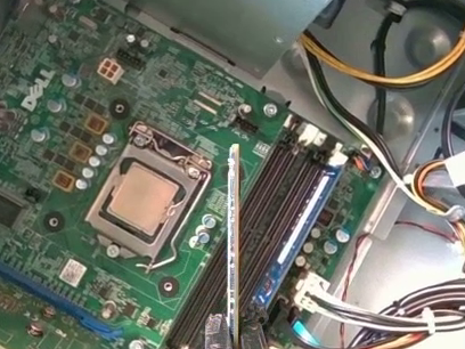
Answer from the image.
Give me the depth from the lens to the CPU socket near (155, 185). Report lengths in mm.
The CPU socket near (155, 185) is at a depth of 257 millimeters.
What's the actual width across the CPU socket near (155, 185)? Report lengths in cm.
The estimated width of the CPU socket near (155, 185) is 5.0 centimeters.
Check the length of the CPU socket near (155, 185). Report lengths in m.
Along its longest axis, the CPU socket near (155, 185) measures 0.072 meters.
